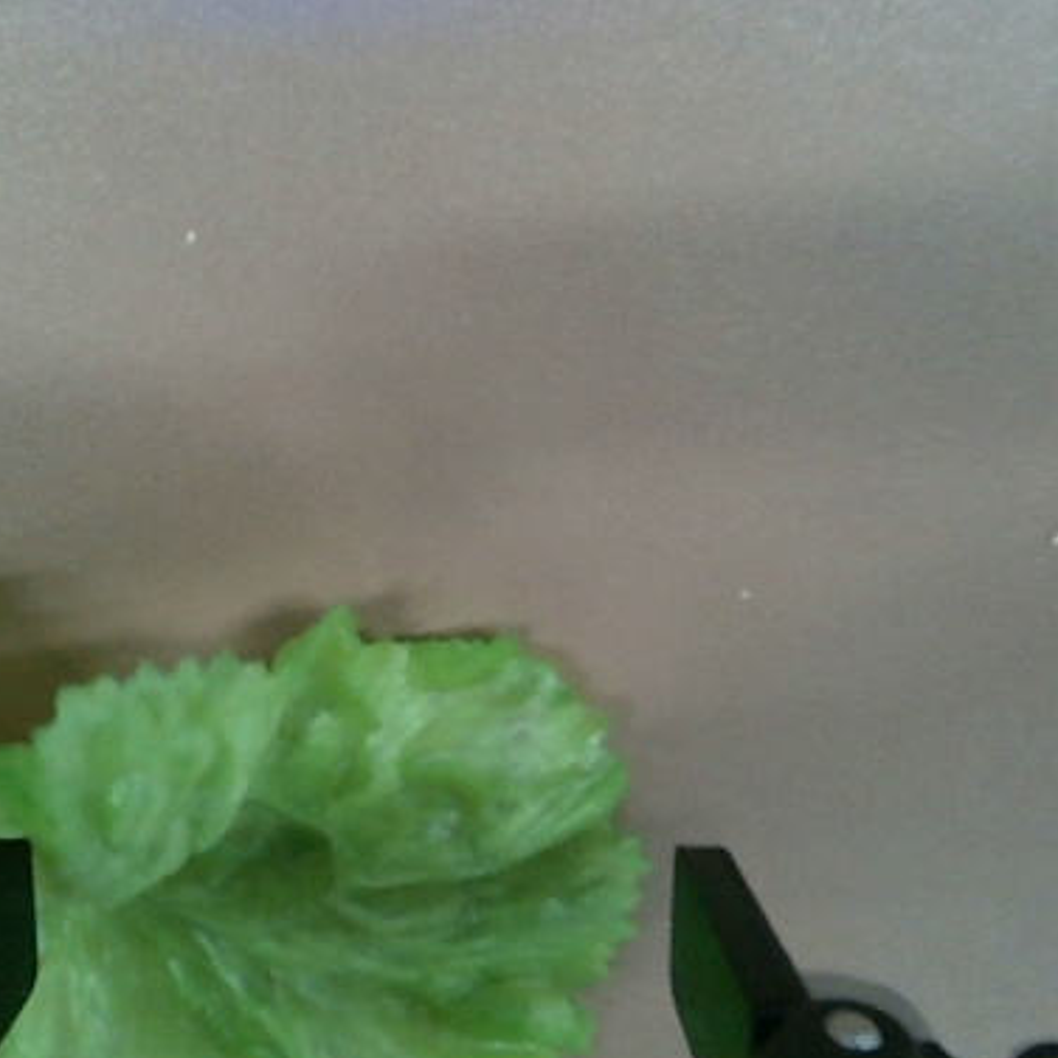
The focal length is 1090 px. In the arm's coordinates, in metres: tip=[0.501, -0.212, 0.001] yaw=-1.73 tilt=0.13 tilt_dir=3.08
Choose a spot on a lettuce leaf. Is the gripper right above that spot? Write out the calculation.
Lettuce leaf: pixel (274, 876)
Going straight down, the gripper lands at: (362, 871)
Error right in the image ≈ -0.012 m
Error up in the image ≈ 0.004 m
Image right, in the arm's axes = (cos(yaw), sin(yaw)) = (cos(-1.73), sin(-1.73)) = (-0.159, -0.987)
Image up, in the arm's axes = (-sin(yaw), cos(yaw)) = (0.987, -0.159)
Move = error right × image right + error up × image up = -0.012 × (-0.159, -0.987) + 0.004 × (0.987, -0.159) = (0.006, 0.011) m
New position = tip + move = (0.501, -0.212) + (0.006, 0.011) = (0.507, -0.201) m
Distance to move = √(0.006² + 0.011²) = 0.013 m
Lined up (within 0.02 m)? 0.013 < 0.02, so yes
